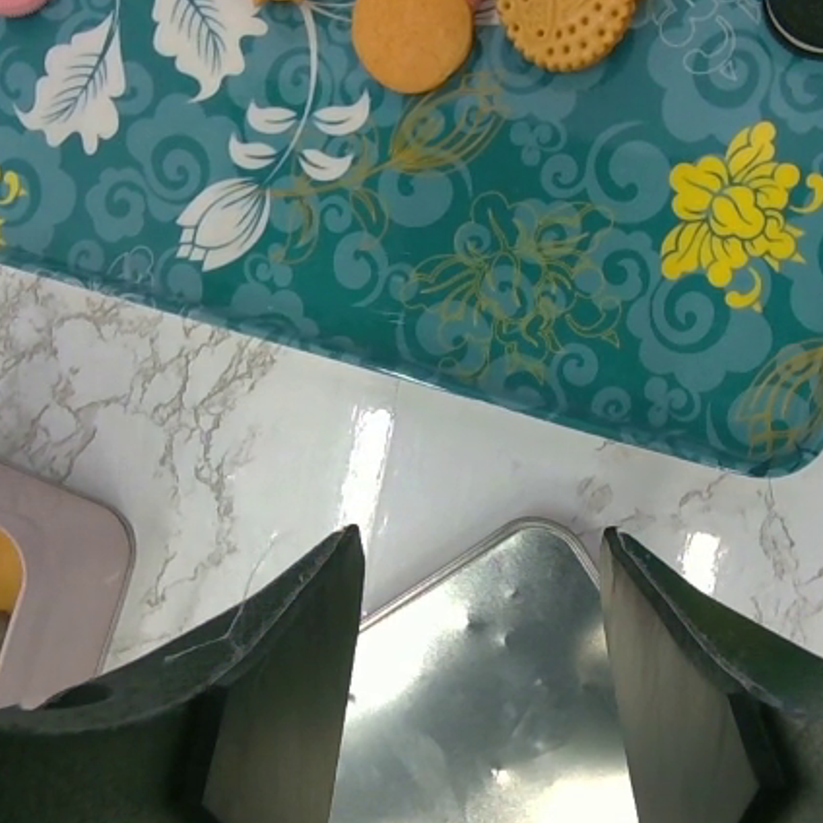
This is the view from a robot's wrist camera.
[request] Seen from in front of a backlit sign showing this photo, does the black cookie at column 822, row 16 appear to the left or right of the orange cookie at column 565, row 22?
[reply] right
[request] Suppose the picture is shown in a mirror. Does the orange cookie at column 565, row 22 then appear on the right?
[reply] no
